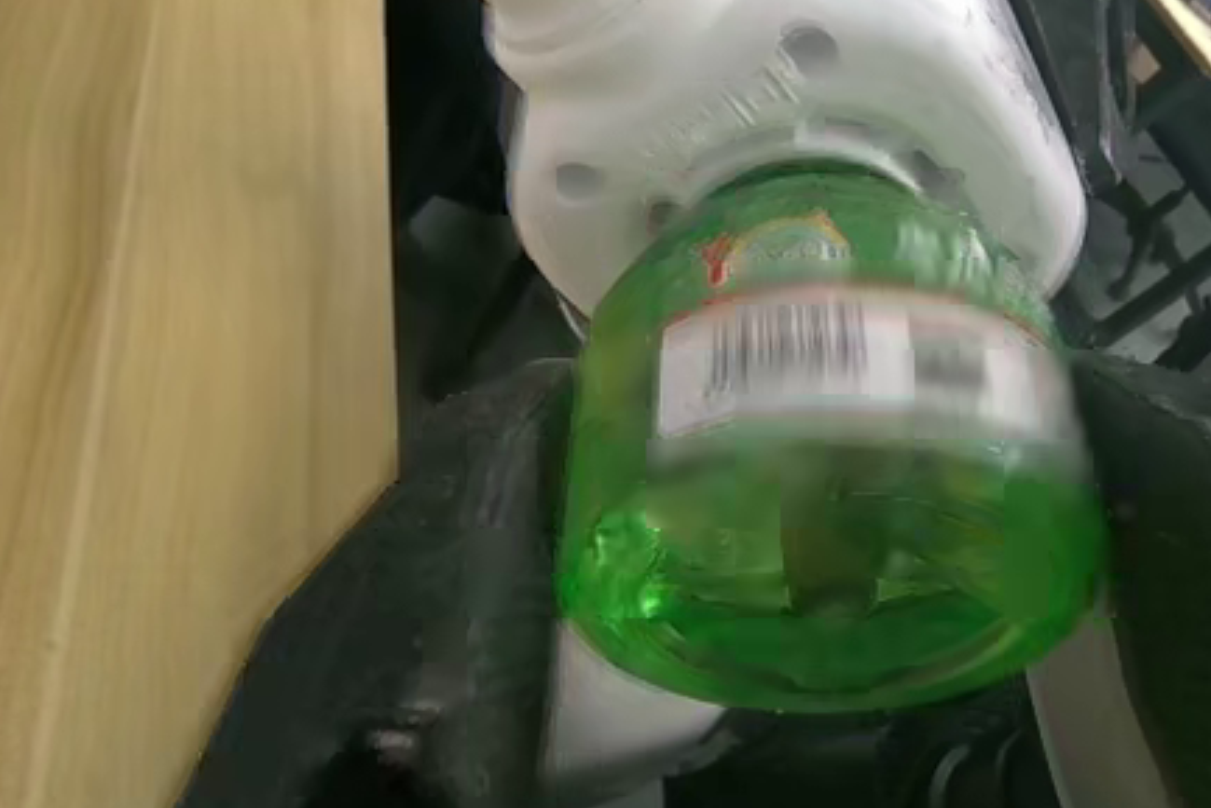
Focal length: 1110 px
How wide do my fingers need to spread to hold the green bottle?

Best guess: 39 millimeters.

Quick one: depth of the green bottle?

Maybe 81 millimeters.

